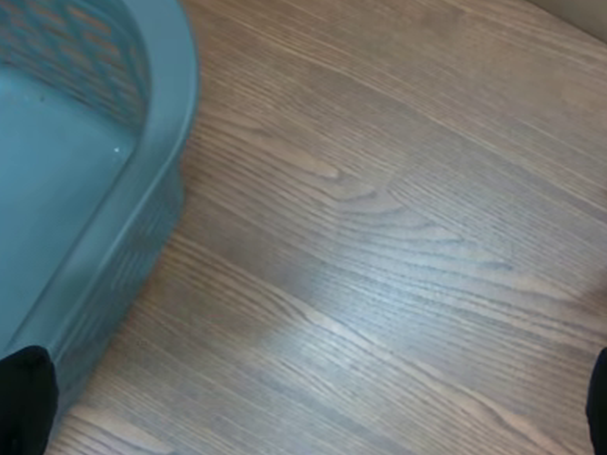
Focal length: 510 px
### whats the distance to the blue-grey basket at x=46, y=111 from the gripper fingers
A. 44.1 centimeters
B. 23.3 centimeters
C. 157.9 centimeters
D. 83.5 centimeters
A.

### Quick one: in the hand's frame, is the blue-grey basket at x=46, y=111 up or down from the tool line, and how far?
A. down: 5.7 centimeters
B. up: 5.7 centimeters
A.

